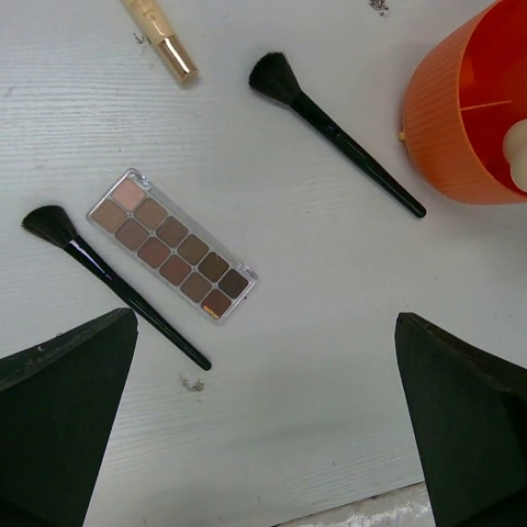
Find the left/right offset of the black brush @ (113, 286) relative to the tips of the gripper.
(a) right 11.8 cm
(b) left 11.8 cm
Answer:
(b)
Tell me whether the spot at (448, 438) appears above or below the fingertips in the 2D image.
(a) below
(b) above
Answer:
(a)
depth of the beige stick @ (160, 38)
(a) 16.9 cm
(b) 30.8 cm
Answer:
(b)
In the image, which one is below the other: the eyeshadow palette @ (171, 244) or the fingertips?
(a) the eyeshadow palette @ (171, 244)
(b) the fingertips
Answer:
(b)
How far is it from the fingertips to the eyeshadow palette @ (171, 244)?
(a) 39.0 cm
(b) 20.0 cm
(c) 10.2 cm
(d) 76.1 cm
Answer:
(b)
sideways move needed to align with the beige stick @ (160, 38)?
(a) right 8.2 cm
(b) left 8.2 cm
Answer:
(b)
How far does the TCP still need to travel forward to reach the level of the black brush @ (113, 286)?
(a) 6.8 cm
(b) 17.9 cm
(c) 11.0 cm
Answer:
(c)
